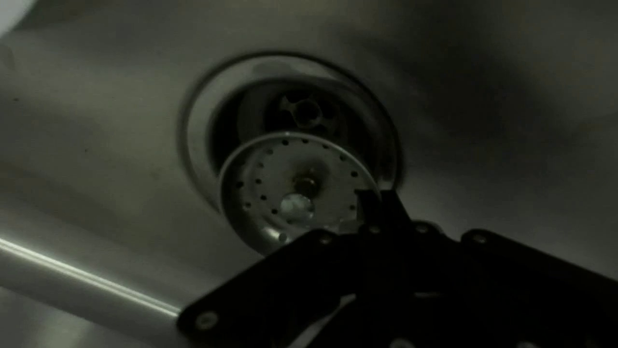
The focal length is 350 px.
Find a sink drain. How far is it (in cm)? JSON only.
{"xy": [273, 93], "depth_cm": 17.1}
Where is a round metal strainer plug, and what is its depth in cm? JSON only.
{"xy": [292, 177], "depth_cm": 17.4}
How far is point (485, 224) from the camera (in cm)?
18.9
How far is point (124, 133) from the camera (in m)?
0.194
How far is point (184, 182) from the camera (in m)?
0.211
